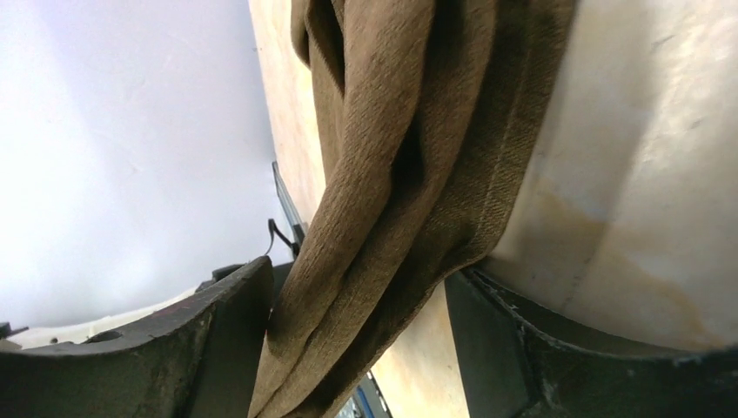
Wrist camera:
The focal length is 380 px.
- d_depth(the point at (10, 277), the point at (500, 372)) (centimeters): 57.2
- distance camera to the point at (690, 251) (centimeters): 6.6
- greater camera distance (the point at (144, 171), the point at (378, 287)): point at (144, 171)
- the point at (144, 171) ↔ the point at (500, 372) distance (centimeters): 72.7
